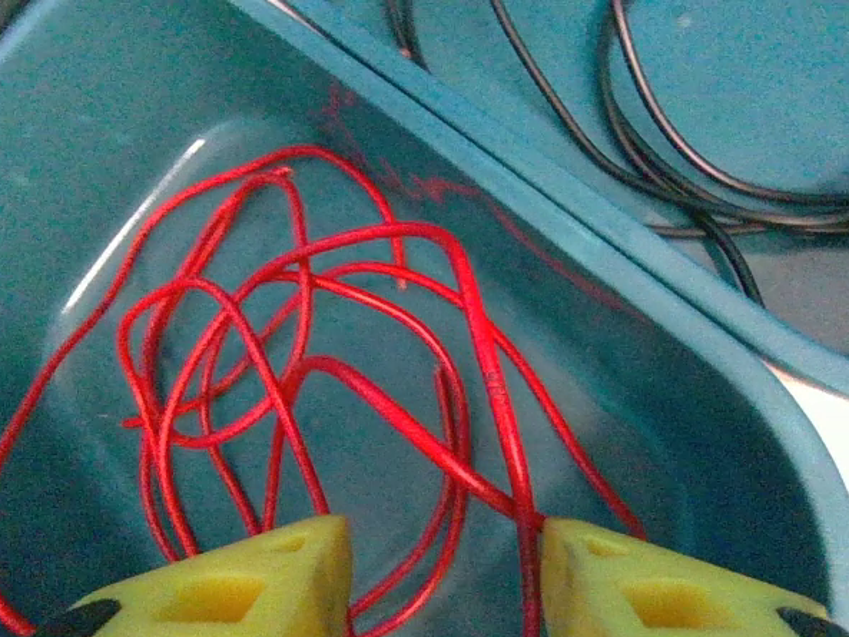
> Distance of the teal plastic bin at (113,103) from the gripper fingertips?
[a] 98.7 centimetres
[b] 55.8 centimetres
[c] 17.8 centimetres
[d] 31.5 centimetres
c
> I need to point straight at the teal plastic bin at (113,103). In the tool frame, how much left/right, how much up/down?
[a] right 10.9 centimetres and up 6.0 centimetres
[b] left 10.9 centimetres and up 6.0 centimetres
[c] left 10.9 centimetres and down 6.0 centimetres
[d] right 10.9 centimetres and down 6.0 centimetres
b
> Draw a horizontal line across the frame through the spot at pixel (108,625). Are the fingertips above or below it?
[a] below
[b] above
b
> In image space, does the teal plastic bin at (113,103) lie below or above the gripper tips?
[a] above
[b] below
a
